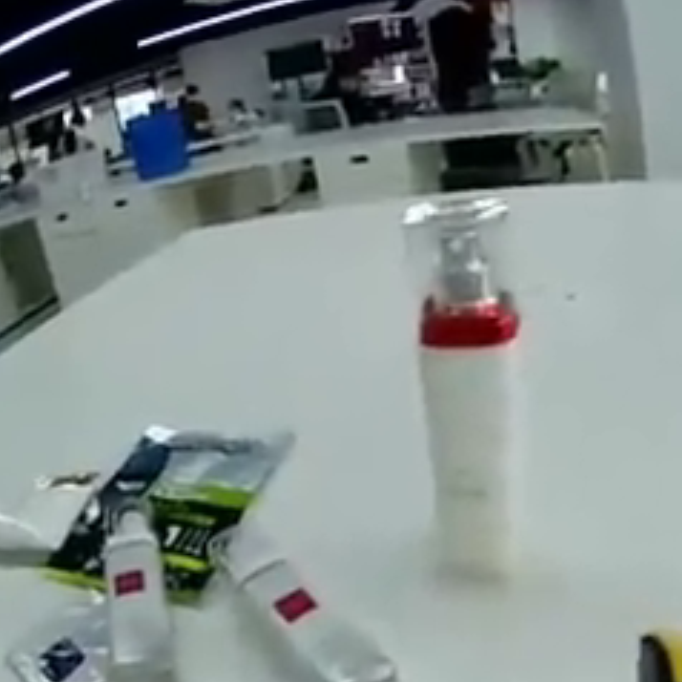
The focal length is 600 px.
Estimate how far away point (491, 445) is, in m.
0.23
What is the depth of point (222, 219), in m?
3.19
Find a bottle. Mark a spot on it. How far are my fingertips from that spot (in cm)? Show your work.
Where the fingertips would meet: pixel (342, 626), depth ≈ 12.8 cm
Bottle: pixel (459, 233), depth ≈ 20.5 cm
Forward = object depth - fingertip depth = 20.5 - 12.8 = 7.7 cm
Right of the fingertips ≈ 4.9 cm
Down from the fingertips ≈ -10.8 cm
Total distance = sqrt(forward^2 + right^2 + down^2) = sqrt(7.7^2 + 4.9^2 + (-10.8)^2) = 14.1 cm
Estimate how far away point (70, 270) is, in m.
2.97
